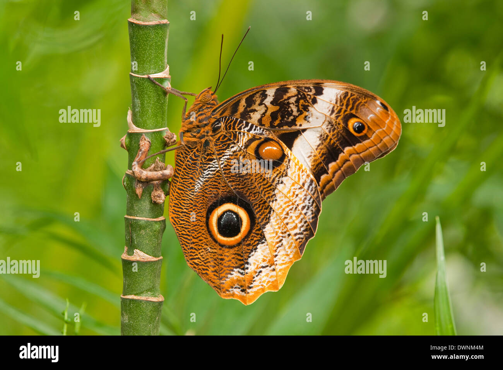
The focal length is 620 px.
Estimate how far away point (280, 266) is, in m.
0.20
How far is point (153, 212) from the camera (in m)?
0.15
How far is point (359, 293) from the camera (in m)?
0.20
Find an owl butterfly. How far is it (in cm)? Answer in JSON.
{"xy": [267, 176], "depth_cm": 19.9}
